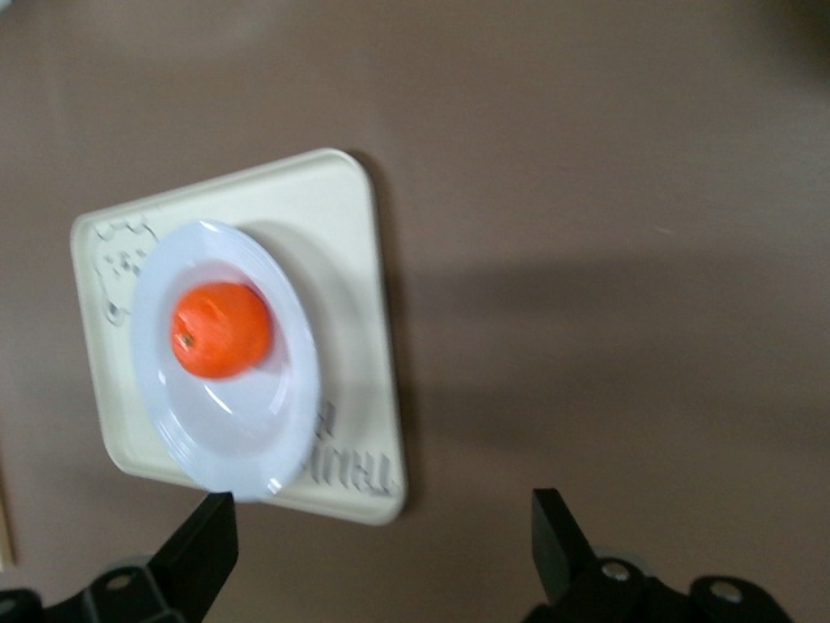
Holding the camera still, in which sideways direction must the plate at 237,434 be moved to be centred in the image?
right
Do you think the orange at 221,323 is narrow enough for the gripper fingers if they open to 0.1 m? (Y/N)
Y
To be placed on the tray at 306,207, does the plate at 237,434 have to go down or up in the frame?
up
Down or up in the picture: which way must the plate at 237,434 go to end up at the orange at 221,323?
up
